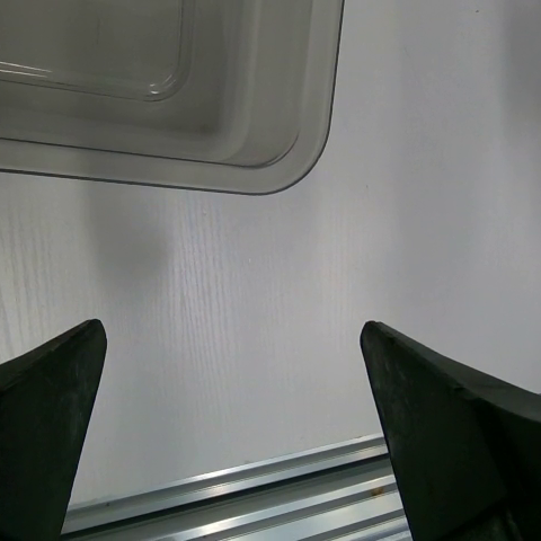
Is the grey translucent bin @ (x=319, y=125) on the gripper's right or left side?
Right
Suppose you drive the end effector forward by 30 centimetres. Would you still come up short of the grey translucent bin @ (x=319, y=125)? (Y/N)
N
